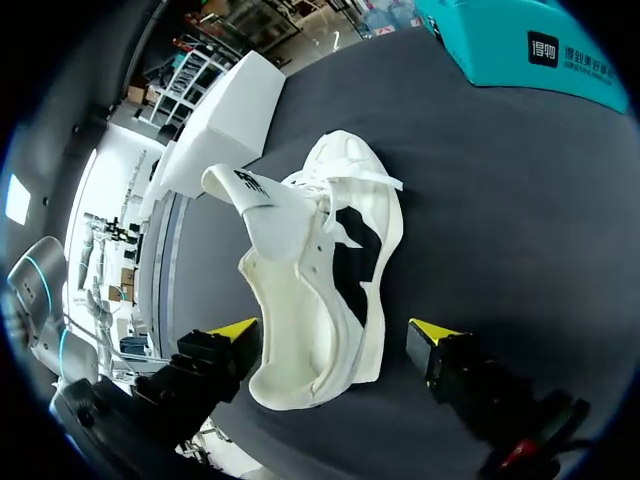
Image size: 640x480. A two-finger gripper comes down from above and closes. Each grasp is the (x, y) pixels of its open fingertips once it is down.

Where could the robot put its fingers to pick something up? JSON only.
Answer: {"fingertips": [[242, 247], [299, 162]]}

